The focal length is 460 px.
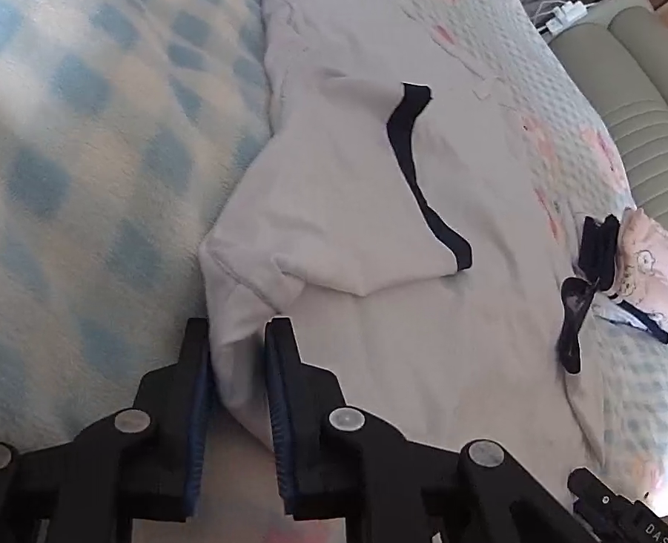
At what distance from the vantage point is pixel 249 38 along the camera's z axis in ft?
0.609

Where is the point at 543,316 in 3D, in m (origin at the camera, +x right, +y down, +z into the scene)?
(0.140, 0.032, 0.280)

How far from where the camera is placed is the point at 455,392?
0.625ft

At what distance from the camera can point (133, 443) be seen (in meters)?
0.068

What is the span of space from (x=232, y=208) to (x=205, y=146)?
2.2 cm

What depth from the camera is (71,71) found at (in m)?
0.095

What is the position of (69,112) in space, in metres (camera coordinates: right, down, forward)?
(-0.065, -0.039, 0.094)

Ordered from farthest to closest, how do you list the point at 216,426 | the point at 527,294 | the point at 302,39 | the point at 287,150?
the point at 527,294 → the point at 302,39 → the point at 287,150 → the point at 216,426

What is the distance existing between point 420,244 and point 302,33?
0.390ft

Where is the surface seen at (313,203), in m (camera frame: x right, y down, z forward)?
(-0.007, -0.023, 0.154)

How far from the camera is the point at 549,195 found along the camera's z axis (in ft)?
1.849

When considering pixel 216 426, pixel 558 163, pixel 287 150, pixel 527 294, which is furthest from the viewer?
pixel 558 163

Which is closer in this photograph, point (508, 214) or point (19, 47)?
point (19, 47)

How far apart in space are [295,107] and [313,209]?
0.050 meters

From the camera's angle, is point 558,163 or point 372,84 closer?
point 372,84

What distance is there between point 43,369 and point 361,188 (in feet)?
0.458

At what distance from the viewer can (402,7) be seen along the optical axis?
46.5 cm

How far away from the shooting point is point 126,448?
0.218 ft

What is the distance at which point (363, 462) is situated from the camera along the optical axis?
0.239ft

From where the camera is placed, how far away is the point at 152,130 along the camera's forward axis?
114 millimetres

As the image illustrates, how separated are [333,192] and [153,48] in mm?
82

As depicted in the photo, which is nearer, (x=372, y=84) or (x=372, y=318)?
(x=372, y=318)
